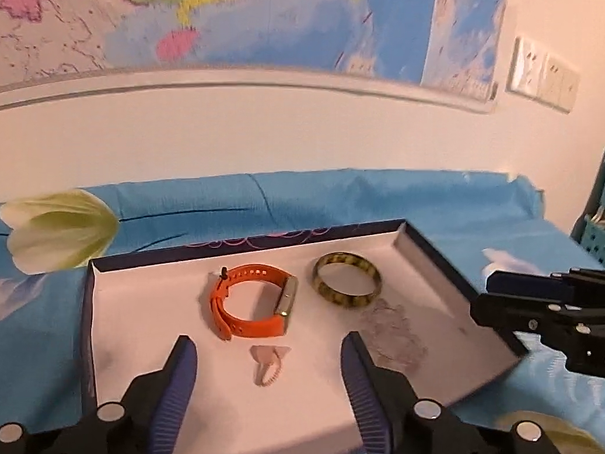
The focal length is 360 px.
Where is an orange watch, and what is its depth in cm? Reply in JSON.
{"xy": [256, 272], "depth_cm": 28.9}
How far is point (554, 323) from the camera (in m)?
0.128
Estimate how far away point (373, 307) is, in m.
0.283
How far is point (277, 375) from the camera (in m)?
0.225
